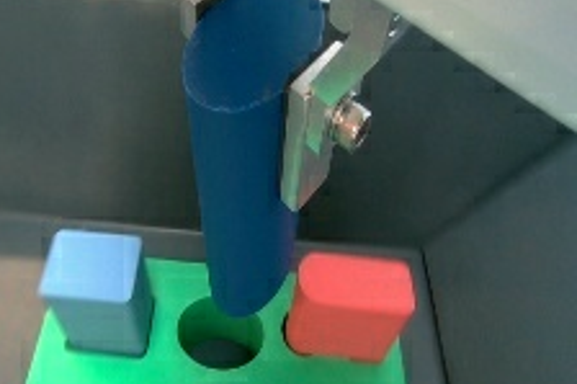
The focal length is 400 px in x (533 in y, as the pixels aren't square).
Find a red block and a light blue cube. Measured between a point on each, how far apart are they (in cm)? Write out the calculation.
Red block: pixel (354, 305), depth ≈ 21.5 cm
Light blue cube: pixel (94, 292), depth ≈ 21.1 cm
Gap in the image plane ≈ 13.8 cm
Depth gap = 21.5 − 21.1 = 0.4 cm
Total distance = √(gap in the image plane² + depth gap²) = √(13.8² + 0.4²) = 13.8 cm
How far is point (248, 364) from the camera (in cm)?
25.0
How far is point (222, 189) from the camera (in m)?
0.132
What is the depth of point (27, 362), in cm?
29.4
